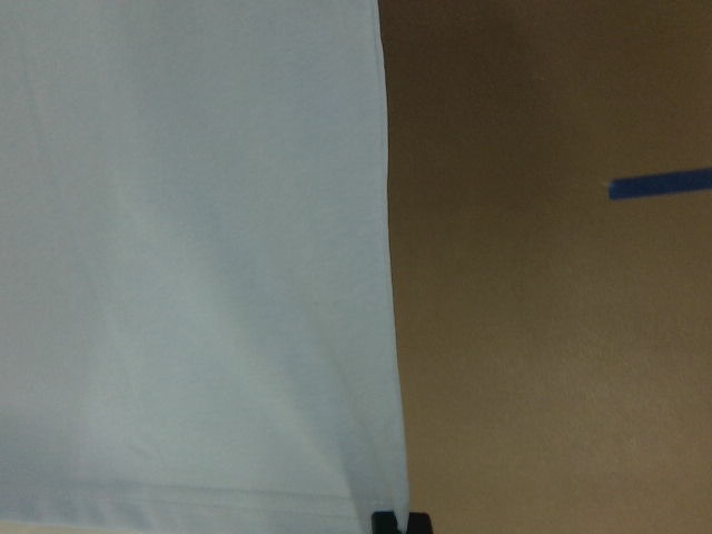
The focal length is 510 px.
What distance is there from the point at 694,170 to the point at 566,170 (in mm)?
55

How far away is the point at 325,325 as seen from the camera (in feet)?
0.864

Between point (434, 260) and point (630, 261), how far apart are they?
93mm

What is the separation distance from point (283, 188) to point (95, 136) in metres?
0.104

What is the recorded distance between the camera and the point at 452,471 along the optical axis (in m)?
0.286

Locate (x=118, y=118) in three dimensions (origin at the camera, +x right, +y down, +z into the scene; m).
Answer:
(-0.123, -0.076, 0.265)

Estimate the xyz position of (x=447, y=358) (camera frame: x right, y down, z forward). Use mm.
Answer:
(48, 49, 272)

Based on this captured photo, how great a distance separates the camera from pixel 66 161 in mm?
274

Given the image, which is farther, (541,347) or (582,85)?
(541,347)

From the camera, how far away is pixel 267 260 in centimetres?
26.6

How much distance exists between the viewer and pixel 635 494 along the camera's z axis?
274 millimetres

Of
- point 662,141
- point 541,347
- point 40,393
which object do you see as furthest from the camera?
point 40,393

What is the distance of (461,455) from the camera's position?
28.3cm

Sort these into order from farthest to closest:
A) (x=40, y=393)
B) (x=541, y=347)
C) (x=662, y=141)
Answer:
(x=40, y=393) → (x=541, y=347) → (x=662, y=141)

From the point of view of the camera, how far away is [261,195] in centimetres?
26.2

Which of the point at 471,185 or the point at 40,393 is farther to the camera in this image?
the point at 40,393

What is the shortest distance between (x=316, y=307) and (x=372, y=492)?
9.1 cm

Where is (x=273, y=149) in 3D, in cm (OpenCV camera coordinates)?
(-4.2, -5.8, 25.7)

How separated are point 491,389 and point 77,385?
0.231 meters

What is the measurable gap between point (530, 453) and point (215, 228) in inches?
8.11

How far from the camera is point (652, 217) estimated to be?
9.46 inches

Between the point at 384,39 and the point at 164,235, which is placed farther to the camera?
the point at 164,235

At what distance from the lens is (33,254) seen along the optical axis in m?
0.286
